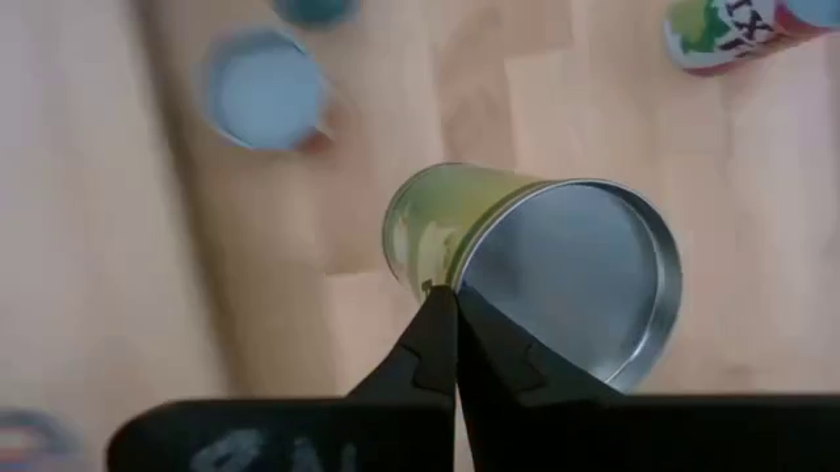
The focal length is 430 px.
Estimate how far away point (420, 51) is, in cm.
27.2
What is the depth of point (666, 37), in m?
0.271
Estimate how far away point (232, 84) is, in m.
0.222
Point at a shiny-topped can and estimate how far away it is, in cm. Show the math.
Pixel: (722, 32)
Edge pixels: (664, 37), (814, 37)
Apparent span = 814 − 664 = 150 px
True span ≈ 8.0 cm
Depth = focal length × true span ÷ apparent span = 430 × 8.0 ÷ 150 = 22.9 cm
